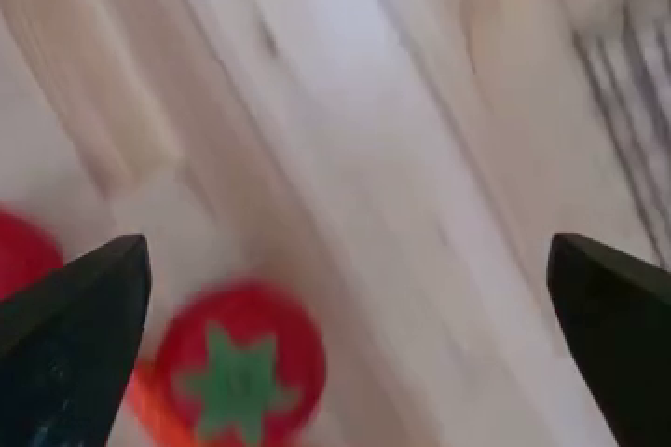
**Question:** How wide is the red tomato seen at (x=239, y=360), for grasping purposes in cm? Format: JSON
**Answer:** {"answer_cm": 6.4}

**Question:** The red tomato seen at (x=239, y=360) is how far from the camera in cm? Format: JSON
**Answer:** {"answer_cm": 22.1}

